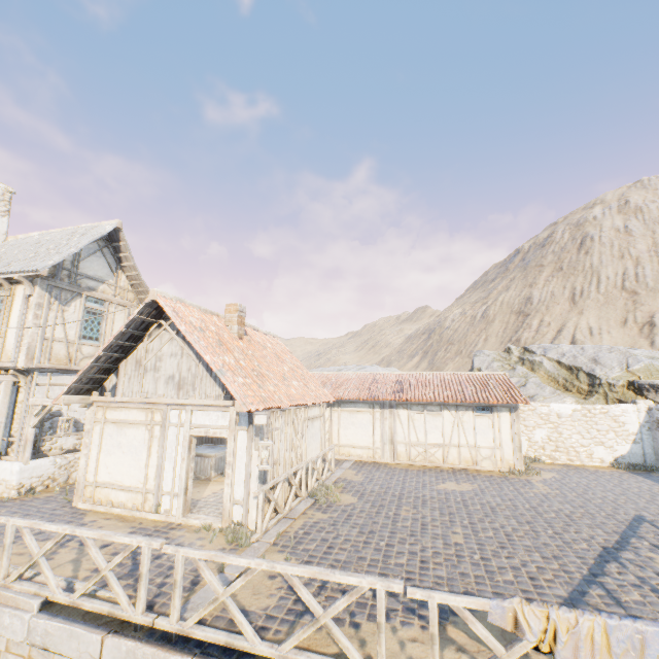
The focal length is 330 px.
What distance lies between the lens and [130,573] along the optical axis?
621 centimetres

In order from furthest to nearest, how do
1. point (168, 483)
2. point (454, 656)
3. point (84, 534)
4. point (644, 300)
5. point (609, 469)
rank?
point (644, 300), point (609, 469), point (168, 483), point (84, 534), point (454, 656)

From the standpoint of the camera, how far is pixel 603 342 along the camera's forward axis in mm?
38500

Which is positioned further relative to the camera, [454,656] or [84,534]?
[84,534]

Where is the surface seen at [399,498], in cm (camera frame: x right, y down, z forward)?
(227, 553, 1076)

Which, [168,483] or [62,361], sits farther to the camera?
[62,361]

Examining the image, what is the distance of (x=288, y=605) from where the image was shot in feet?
17.6

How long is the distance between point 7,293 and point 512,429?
20334mm

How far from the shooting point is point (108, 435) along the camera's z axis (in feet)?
31.8

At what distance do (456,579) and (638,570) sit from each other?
384 centimetres

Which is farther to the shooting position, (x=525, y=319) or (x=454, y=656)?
(x=525, y=319)

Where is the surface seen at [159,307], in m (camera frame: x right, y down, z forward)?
(-4.85, -0.63, 9.38)

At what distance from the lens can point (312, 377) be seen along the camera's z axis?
1510 centimetres

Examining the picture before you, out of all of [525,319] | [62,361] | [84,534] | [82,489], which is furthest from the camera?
[525,319]

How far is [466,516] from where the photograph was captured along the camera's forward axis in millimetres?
9352

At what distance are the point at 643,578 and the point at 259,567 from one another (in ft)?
24.4

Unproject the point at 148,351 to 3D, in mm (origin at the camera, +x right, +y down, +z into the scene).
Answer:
(-5317, 651, 9695)

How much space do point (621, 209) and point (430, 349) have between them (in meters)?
44.2

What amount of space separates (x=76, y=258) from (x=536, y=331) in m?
51.8

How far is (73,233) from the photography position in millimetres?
13273

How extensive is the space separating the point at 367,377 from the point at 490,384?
6470 mm

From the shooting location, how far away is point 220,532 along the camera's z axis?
8.00 m

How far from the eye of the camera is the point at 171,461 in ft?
29.4
